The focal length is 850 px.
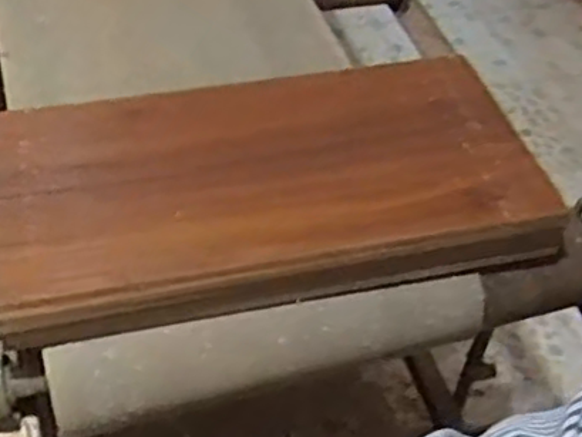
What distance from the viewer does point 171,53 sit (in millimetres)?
1038

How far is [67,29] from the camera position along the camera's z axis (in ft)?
3.472

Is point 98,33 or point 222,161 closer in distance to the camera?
point 222,161

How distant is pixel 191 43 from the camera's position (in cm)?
103.8

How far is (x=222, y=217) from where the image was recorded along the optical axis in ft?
2.432

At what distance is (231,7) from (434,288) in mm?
466

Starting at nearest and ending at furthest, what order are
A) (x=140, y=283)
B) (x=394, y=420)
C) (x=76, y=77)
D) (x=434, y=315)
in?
(x=140, y=283), (x=434, y=315), (x=76, y=77), (x=394, y=420)

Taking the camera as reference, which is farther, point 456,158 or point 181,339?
point 456,158

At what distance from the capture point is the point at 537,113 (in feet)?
7.691

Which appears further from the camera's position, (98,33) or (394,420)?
(394,420)

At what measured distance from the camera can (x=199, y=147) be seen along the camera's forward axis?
810 millimetres

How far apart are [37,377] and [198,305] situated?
0.519 feet

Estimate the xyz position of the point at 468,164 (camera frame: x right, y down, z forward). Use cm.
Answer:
(16.9, -5.2, 81.3)

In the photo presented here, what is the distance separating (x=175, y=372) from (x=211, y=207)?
0.146 m

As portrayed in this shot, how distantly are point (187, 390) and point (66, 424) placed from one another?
0.105m

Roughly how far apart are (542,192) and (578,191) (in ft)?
4.444

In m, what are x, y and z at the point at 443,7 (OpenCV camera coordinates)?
(0.511, -0.707, 2.849)

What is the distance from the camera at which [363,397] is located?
145.7 cm

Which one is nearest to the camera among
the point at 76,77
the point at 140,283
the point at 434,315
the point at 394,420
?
the point at 140,283

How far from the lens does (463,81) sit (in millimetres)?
917

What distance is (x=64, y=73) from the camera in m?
1.015

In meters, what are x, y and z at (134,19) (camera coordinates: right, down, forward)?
(-0.194, -0.246, 1.040)

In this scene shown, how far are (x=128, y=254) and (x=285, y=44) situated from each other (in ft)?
1.429
